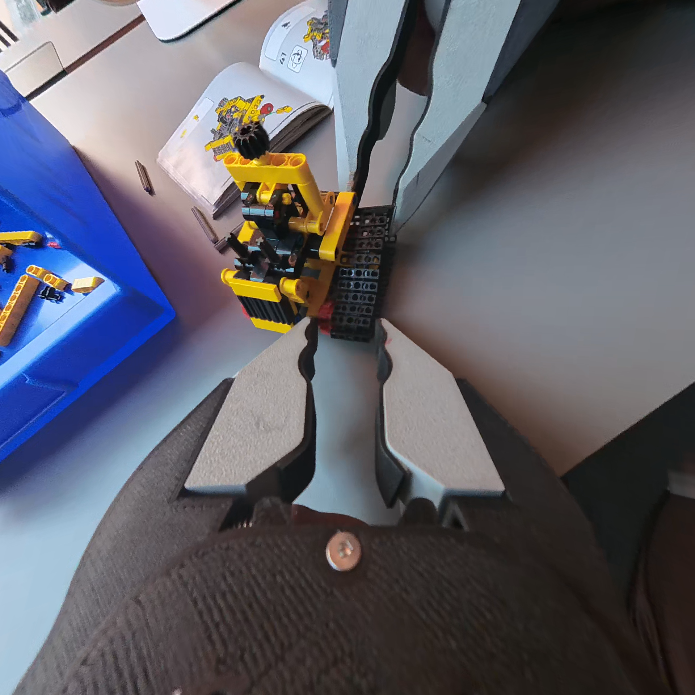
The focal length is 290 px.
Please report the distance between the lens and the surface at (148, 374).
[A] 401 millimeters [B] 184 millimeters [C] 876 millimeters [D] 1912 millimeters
[B]
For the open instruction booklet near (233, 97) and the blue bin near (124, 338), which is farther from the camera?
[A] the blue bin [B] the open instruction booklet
[B]
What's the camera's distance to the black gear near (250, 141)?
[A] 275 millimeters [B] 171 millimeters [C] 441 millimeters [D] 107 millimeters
[D]
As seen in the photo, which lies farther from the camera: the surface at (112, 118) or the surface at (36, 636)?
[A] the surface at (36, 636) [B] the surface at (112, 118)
[B]
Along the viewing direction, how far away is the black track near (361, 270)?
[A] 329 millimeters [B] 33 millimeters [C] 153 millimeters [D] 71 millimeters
[C]
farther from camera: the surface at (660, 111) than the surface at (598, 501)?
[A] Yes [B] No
[B]
